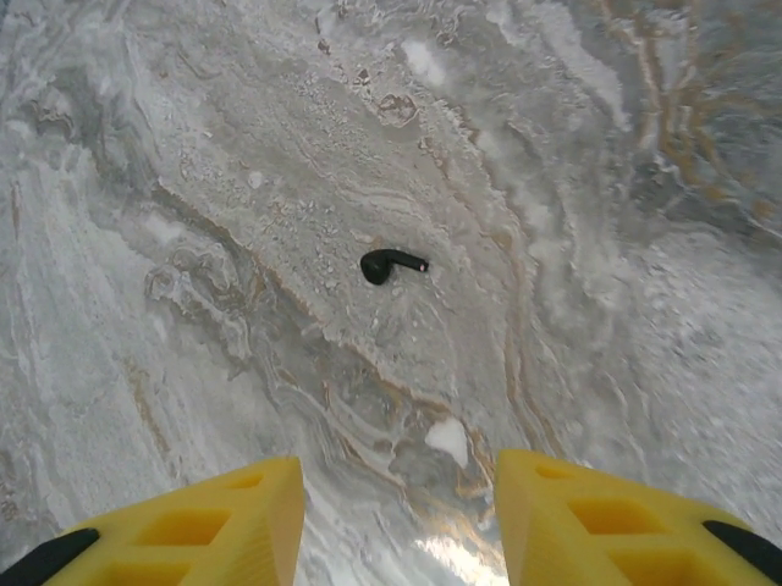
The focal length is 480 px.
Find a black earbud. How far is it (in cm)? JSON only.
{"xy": [379, 261], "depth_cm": 22.5}
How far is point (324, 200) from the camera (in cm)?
25.4
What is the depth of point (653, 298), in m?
0.18
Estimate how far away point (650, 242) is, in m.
0.18
